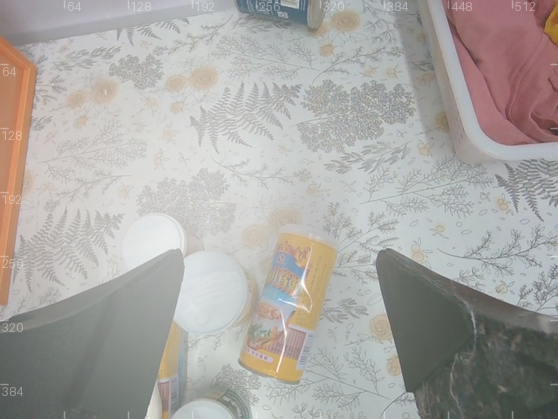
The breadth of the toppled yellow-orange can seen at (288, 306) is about 0.060 metres.
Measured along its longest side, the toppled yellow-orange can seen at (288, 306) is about 0.139 metres.
